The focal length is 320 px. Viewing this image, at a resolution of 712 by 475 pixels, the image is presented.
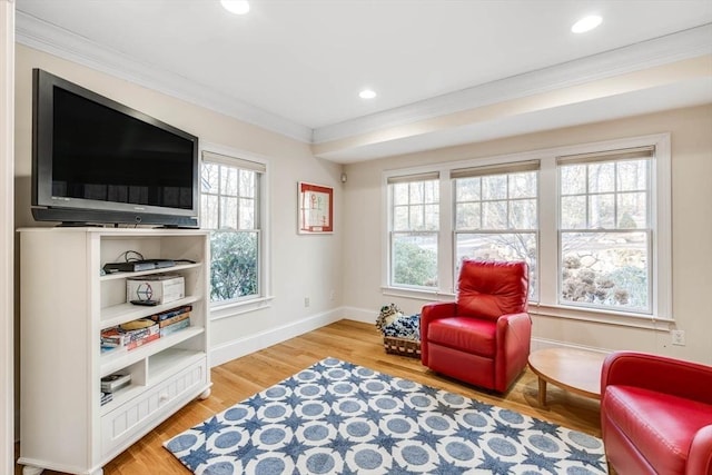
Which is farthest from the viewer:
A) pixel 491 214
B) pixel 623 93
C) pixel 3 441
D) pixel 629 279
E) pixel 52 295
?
pixel 491 214

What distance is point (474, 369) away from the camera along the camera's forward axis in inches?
98.3

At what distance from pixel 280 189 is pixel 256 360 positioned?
1.83 m

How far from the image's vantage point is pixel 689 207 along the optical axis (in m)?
2.60

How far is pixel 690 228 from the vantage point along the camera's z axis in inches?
103

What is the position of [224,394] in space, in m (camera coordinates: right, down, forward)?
(-1.02, 1.21, 2.48)

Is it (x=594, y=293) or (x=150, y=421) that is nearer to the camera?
(x=150, y=421)

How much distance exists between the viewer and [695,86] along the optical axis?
7.25ft

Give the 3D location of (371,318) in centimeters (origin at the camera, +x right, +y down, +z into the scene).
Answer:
(21, 111, 440)

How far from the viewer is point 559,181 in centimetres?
316

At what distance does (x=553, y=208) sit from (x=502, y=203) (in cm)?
49

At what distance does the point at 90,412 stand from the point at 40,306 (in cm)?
61

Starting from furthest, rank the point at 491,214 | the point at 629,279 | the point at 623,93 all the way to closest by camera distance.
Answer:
the point at 491,214
the point at 629,279
the point at 623,93

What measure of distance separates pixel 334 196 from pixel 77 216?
302 cm

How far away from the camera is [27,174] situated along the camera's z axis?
1931mm

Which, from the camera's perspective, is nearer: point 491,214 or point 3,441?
point 3,441

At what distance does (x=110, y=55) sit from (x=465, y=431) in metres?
3.50

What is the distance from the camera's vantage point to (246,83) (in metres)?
2.82

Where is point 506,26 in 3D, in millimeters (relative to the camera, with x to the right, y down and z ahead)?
(953, -1336, 2031)

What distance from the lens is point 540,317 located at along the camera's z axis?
10.7 ft

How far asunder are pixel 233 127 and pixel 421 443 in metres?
3.07

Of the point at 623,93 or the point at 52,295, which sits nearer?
the point at 52,295

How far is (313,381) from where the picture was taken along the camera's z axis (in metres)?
2.68
